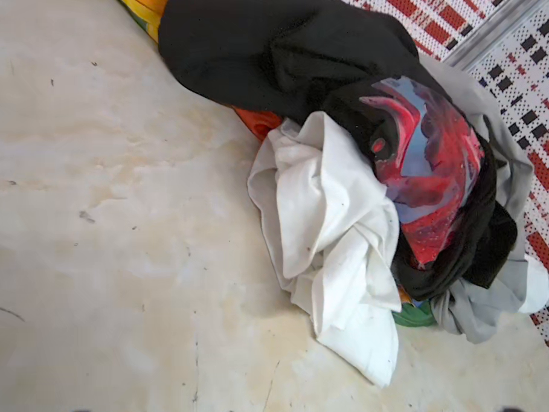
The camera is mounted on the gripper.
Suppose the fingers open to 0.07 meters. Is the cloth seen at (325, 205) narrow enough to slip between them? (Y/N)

N

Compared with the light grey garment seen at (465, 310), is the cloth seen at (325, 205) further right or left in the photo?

left

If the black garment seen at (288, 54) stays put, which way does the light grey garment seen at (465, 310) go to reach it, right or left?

left

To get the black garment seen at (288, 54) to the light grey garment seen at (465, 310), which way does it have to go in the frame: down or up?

down

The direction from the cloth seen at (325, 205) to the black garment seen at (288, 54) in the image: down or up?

up

